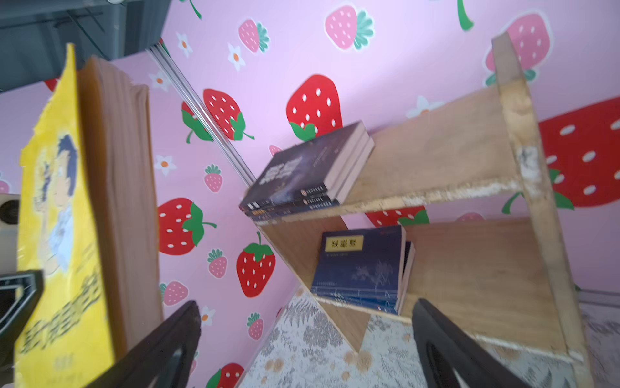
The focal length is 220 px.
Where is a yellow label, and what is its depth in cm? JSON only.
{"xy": [345, 243], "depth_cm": 47.0}
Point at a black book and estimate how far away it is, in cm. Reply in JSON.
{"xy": [302, 173], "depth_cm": 31.7}
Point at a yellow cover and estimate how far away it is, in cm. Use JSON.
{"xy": [61, 214], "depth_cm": 15.2}
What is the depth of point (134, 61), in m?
0.676
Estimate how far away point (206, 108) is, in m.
0.773
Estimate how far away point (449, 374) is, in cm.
7.9
